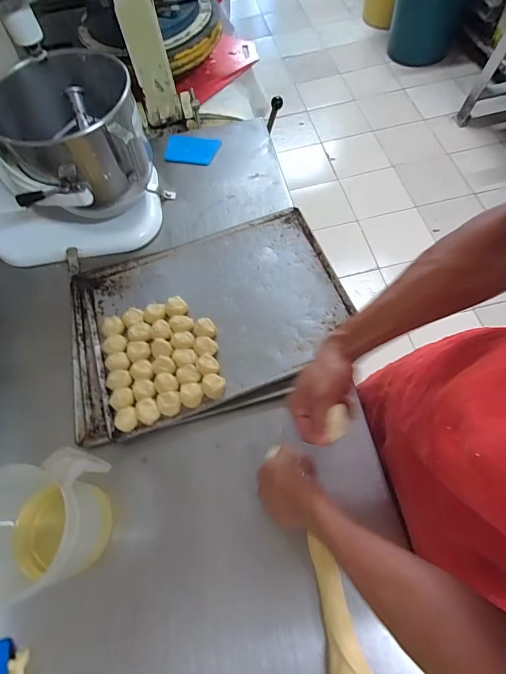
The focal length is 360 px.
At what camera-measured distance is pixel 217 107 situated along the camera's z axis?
41.27 inches

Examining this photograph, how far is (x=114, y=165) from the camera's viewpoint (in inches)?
24.42

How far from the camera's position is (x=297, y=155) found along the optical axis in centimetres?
201.2

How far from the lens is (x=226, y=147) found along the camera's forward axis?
86.2 centimetres

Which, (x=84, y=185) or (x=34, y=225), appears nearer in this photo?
(x=84, y=185)

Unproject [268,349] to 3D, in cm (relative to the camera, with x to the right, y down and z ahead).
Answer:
(2.7, 2.2, 61.1)

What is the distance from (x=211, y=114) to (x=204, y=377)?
79.9cm

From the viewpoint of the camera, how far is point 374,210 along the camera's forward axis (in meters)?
1.773

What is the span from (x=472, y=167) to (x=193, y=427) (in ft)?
6.567

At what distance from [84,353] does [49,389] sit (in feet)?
0.314

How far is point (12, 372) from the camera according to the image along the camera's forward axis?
2.137ft

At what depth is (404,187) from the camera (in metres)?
1.828

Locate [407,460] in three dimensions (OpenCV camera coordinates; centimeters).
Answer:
(18.9, 15.2, 44.0)

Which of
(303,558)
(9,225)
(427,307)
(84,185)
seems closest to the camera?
(427,307)

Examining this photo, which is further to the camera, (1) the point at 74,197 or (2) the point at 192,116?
(2) the point at 192,116

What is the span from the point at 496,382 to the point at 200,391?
0.403 metres

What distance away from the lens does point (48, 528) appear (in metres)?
0.516

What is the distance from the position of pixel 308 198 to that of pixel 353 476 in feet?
5.228

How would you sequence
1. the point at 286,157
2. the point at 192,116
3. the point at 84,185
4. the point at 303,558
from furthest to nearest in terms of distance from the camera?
the point at 286,157 > the point at 192,116 > the point at 84,185 > the point at 303,558

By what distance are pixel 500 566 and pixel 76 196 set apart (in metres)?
0.739

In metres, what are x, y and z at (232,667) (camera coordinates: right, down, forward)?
(-0.025, 0.415, 0.450)

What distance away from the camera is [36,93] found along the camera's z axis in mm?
636

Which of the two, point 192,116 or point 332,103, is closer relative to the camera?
point 192,116
